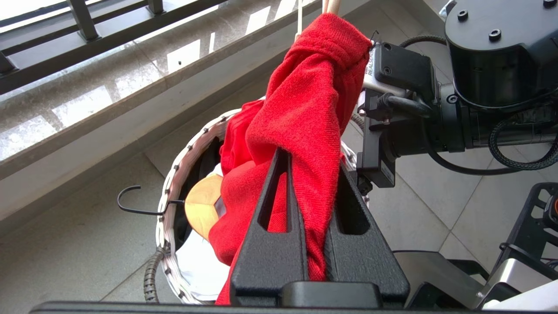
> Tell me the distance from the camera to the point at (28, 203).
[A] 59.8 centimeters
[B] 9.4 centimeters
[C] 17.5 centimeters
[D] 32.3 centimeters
[A] 59.8 centimeters
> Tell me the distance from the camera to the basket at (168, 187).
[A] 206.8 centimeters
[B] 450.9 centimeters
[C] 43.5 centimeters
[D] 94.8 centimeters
[C] 43.5 centimeters
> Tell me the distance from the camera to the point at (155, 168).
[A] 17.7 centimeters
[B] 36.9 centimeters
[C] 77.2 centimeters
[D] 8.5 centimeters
[C] 77.2 centimeters
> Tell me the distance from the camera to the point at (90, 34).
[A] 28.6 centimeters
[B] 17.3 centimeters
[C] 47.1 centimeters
[C] 47.1 centimeters
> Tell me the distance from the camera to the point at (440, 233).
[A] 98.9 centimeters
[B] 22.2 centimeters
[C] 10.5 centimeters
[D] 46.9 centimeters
[A] 98.9 centimeters
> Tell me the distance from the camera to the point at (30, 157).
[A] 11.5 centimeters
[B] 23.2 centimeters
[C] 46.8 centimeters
[C] 46.8 centimeters
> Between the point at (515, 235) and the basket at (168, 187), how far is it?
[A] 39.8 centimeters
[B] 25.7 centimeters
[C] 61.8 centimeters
[C] 61.8 centimeters
